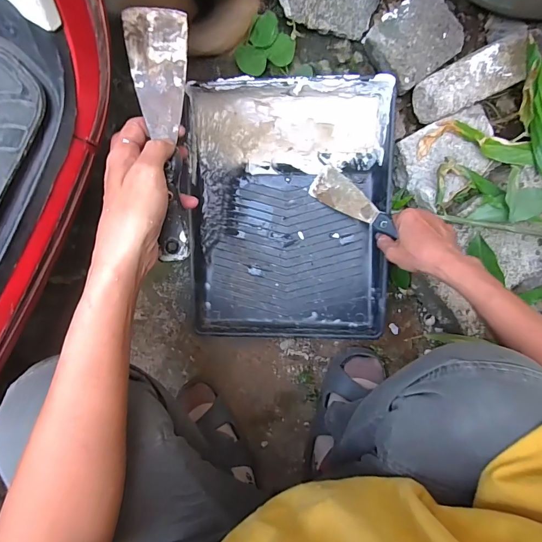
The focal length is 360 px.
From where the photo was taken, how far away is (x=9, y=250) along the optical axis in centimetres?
26.5

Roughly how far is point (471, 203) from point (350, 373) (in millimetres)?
317

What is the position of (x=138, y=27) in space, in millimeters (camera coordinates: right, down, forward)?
(-106, -195, 280)

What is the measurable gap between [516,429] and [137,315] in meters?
0.52

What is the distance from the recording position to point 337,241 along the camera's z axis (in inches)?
21.02

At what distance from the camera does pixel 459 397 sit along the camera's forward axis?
0.26 metres

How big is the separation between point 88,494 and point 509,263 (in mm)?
573

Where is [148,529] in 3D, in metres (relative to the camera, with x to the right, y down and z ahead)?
(-0.107, 0.225, 0.313)

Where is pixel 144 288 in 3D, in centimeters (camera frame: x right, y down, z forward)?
(-20.8, 2.9, 58.4)

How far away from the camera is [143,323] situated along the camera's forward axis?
59.2 cm

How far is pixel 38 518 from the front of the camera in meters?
0.23

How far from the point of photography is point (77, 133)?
10.70 inches

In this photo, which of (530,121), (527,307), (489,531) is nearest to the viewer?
(489,531)

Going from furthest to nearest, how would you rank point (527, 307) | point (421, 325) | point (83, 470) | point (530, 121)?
1. point (421, 325)
2. point (530, 121)
3. point (527, 307)
4. point (83, 470)

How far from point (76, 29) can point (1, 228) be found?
148 millimetres

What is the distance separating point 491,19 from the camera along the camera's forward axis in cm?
54.9

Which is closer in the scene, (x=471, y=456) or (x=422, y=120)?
(x=471, y=456)

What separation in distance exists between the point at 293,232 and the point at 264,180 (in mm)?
89

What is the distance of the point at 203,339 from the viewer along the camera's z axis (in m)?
0.61

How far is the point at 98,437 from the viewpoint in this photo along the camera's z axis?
0.24 meters

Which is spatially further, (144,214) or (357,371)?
(357,371)

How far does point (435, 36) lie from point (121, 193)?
0.53 m

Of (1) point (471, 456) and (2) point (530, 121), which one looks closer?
(1) point (471, 456)
